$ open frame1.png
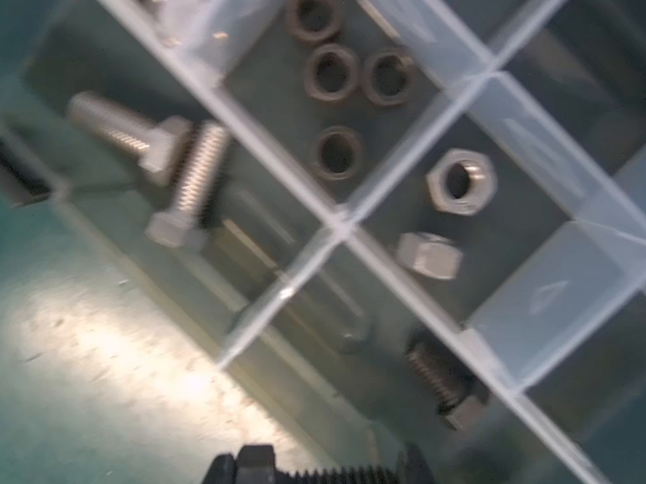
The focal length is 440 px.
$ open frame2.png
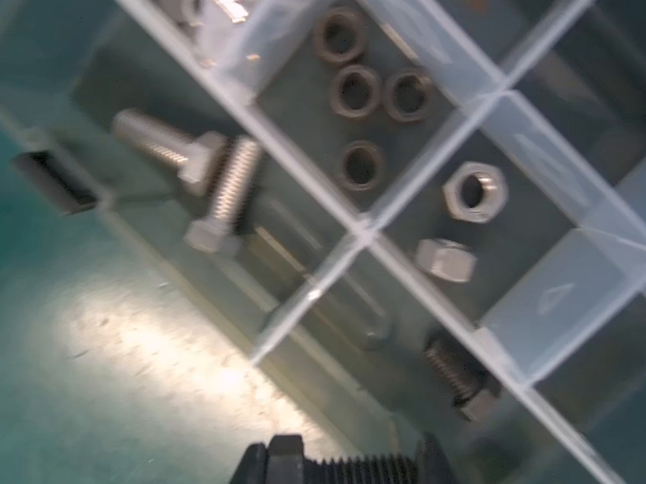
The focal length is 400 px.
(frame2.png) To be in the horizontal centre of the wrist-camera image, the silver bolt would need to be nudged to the right.
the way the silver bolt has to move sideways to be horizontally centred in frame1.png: right.
